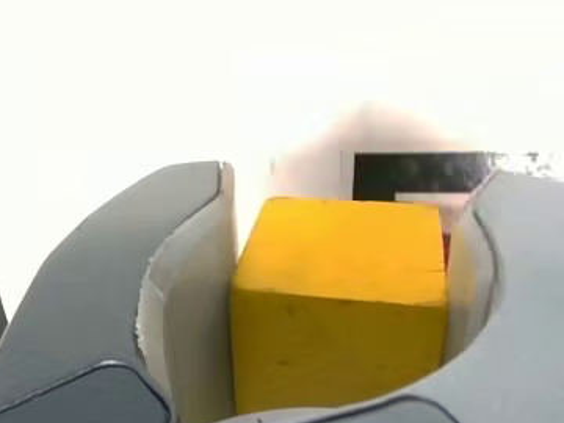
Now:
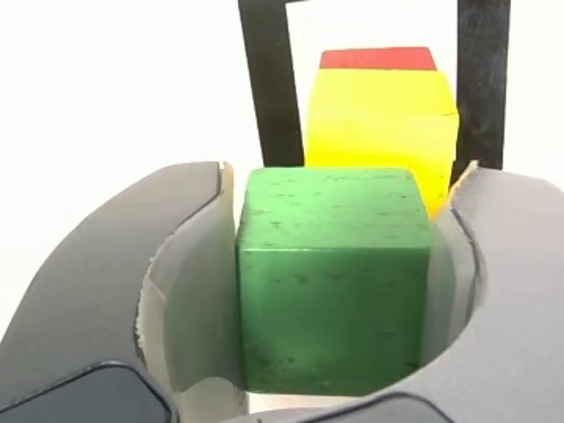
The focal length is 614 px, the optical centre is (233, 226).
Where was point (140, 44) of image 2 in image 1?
[251, 210]
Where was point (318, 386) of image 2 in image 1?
out of view
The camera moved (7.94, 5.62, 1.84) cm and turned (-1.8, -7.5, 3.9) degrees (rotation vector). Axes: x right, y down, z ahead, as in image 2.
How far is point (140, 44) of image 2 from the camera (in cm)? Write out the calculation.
Match in image 1: (251, 210)
Lens distortion: small
With the camera's turn undone = (251, 210) rotated by (1.8, 7.5, -3.9) degrees = (330, 186)
Disparity in x = 330 − 140 = 190 px
Pixels from centre = 330 − 233 = 97 px
Depth = (focal length × move right − pixels from centre × move ahead) ÷ disparity = (614 × 7.94 − 97 × 1.84) ÷ 190 = (4875.16 − 178.48) ÷ 190 = 4696.68 ÷ 190 = 24.7 cm
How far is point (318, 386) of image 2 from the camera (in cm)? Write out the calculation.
Match in image 1: out of view, so can't triangulate
Estimated depth ≈ 11.9 cm
